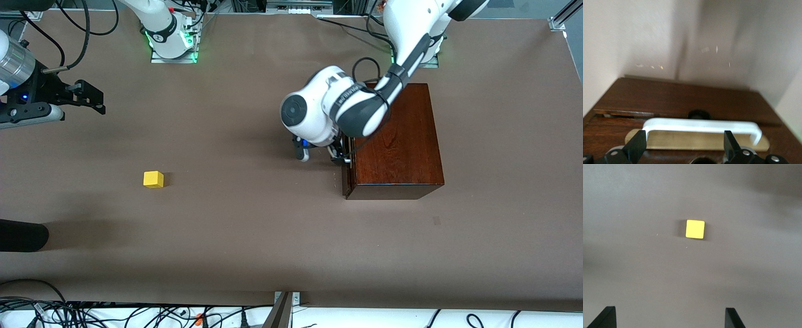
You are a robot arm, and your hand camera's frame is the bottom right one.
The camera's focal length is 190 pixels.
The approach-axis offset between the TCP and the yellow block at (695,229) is 379 millimeters.
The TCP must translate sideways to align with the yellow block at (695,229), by 46 millimeters right.
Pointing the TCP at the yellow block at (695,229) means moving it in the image up.
